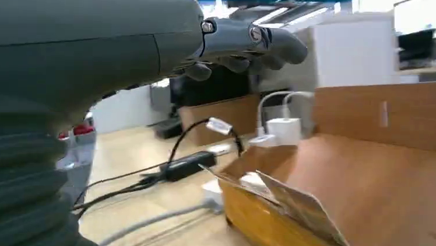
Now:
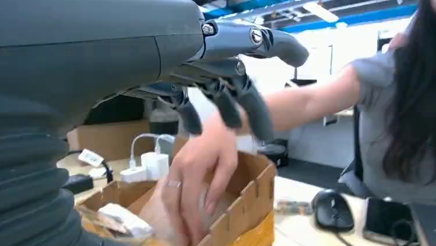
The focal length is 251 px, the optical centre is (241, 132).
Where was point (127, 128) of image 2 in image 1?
[238, 104]
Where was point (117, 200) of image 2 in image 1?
[258, 167]
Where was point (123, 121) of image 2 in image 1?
[230, 98]
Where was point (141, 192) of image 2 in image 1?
[280, 159]
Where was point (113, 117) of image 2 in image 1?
[221, 95]
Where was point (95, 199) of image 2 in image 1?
[236, 167]
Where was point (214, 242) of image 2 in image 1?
out of view
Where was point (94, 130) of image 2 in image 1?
[205, 110]
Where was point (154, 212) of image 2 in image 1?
[306, 181]
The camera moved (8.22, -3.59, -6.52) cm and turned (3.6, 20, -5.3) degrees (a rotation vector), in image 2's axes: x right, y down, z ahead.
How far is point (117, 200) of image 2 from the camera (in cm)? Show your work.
In image 1: (258, 167)
Lens distortion: small
Without the rotation = (258, 167) rotated by (-3.6, -20, 5.3) degrees = (164, 182)
Disparity in x = 164 − 117 = 47 px
Pixels from centre = 164 − 241 = -77 px
Depth = (focal length × move right − pixels from centre × move ahead) ÷ disparity = (251 × 8.22 − (-77) × (-6.52)) ÷ 47 = (2063.22 − 502.04) ÷ 47 = 1561.18 ÷ 47 = 33.2 cm
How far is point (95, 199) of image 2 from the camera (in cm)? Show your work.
In image 1: (236, 167)
Lens distortion: small
Without the rotation = (236, 167) rotated by (-3.6, -20, 5.3) degrees = (139, 182)
Disparity in x = 139 − 95 = 44 px
Pixels from centre = 139 − 241 = -102 px
Depth = (focal length × move right − pixels from centre × move ahead) ÷ disparity = (251 × 8.22 − (-102) × (-6.52)) ÷ 44 = (2063.22 − 665.04) ÷ 44 = 1398.18 ÷ 44 = 31.8 cm
